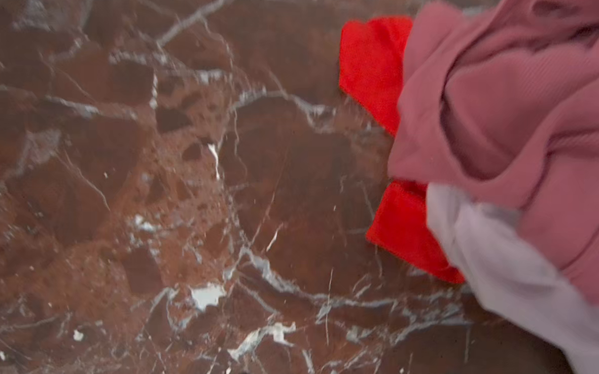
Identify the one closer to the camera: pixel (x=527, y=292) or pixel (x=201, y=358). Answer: pixel (x=527, y=292)
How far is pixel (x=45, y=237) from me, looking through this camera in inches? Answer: 10.0
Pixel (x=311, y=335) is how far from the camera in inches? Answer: 8.5
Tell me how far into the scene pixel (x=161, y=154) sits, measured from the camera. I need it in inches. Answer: 10.7
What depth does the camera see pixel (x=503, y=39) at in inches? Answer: 7.2
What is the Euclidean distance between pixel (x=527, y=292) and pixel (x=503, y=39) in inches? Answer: 5.4
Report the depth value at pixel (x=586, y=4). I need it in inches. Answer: 6.8
